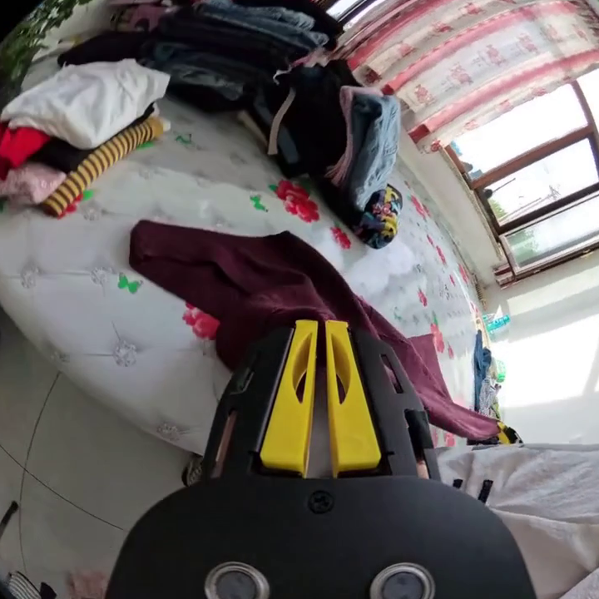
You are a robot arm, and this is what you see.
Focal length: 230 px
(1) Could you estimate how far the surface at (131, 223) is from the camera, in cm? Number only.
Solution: 35.0
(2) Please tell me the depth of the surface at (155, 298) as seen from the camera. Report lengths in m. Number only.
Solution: 0.338
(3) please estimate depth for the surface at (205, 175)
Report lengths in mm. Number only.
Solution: 487
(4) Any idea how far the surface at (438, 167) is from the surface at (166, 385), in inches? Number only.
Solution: 90.0
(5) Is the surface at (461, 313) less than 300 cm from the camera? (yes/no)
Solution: Yes
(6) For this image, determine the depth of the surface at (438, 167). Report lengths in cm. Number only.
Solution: 162.4
